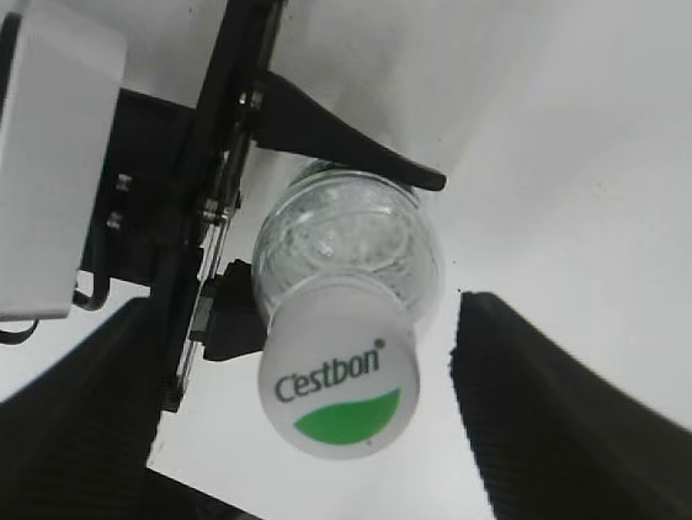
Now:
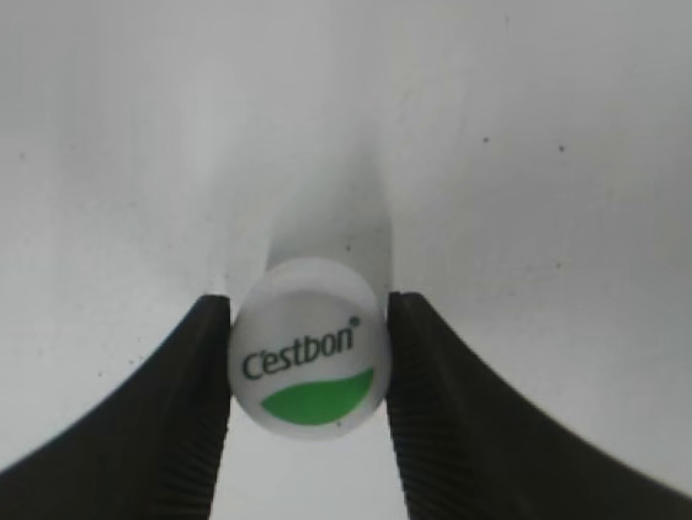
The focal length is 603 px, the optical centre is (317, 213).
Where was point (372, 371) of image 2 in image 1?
moved
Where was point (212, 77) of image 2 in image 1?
out of view
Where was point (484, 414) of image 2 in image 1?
on the gripper
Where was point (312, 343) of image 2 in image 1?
moved
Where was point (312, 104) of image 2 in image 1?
out of view
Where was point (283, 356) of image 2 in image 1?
moved
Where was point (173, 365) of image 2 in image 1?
on the gripper
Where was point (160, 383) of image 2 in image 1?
on the gripper
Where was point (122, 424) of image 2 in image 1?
on the gripper
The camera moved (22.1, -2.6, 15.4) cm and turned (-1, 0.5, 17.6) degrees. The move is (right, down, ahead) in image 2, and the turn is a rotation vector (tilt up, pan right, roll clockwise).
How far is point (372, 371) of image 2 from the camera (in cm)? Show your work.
Match in image 1: it moved, so can't triangulate
Depth by eye ≈ 11.4 cm
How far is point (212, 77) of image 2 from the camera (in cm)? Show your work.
Match in image 1: out of view, so can't triangulate
Depth by eye ≈ 13.9 cm
